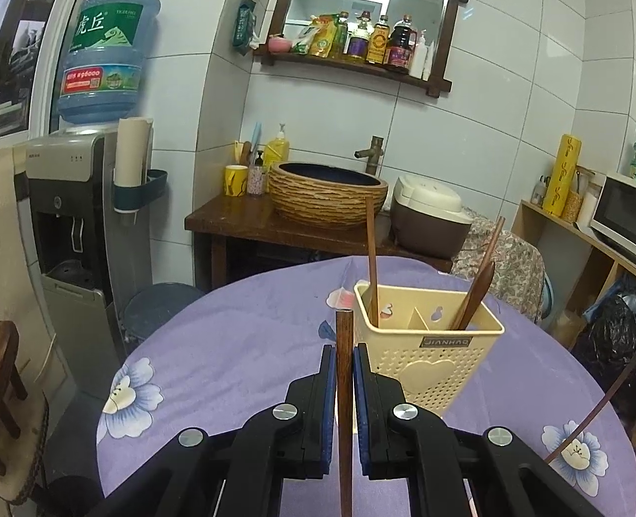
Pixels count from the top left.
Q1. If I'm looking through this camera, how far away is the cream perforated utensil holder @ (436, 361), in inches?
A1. 10 in

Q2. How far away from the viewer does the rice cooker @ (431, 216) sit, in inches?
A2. 29 in

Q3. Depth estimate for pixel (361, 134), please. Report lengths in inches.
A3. 45 in

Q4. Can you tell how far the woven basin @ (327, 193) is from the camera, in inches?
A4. 32 in

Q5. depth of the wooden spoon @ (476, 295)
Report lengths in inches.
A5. 11 in

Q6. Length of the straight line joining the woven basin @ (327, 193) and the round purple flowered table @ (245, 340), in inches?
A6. 20 in

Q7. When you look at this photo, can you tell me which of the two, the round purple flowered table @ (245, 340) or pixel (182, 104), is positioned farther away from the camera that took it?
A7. pixel (182, 104)

